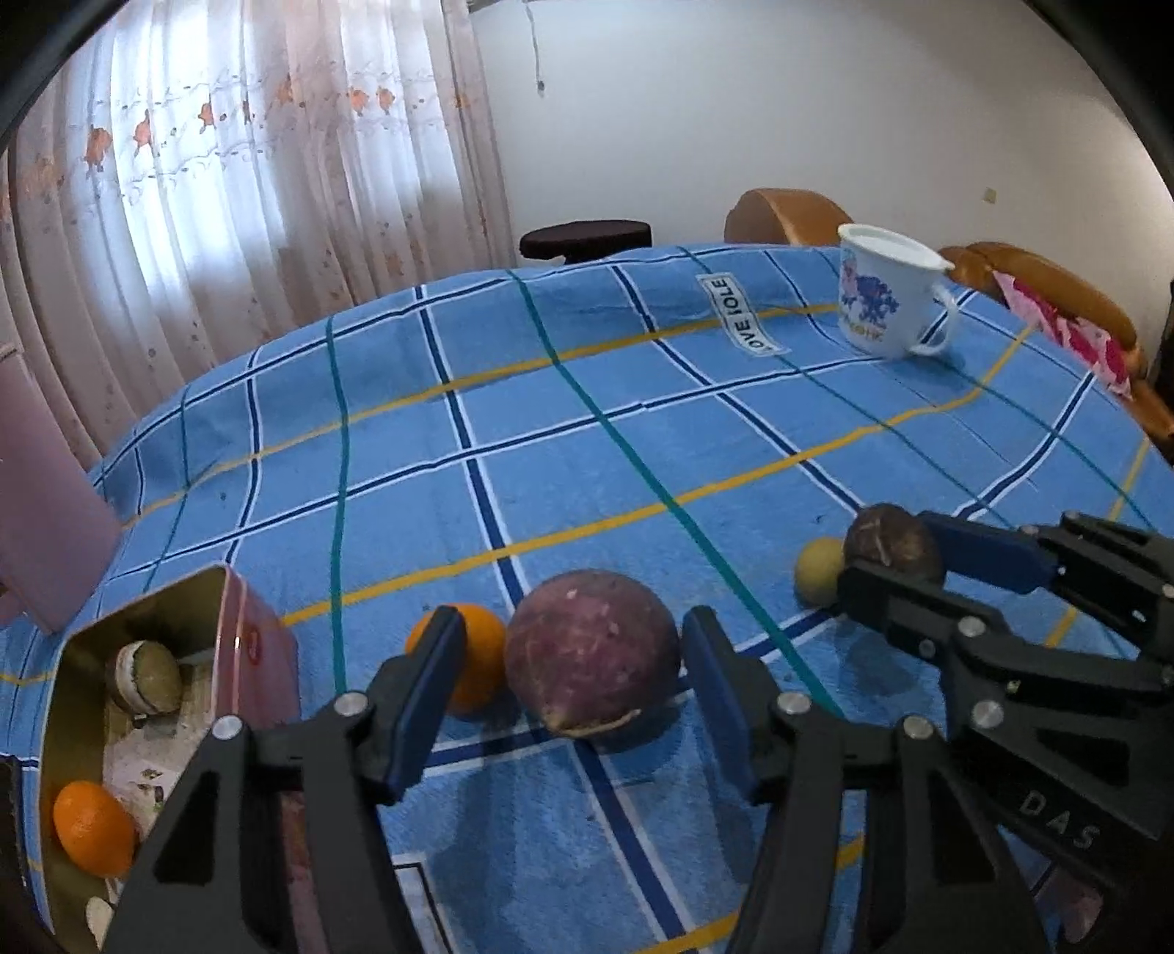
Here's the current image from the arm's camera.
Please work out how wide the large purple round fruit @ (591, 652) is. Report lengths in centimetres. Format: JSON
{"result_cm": 4.8}

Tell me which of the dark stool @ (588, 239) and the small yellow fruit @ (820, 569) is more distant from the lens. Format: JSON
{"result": "dark stool"}

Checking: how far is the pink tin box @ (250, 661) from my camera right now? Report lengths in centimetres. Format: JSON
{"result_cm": 12.0}

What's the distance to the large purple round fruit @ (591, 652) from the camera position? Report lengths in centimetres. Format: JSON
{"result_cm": 10.4}

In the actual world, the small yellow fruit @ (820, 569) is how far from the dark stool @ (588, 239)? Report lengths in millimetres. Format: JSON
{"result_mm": 1912}

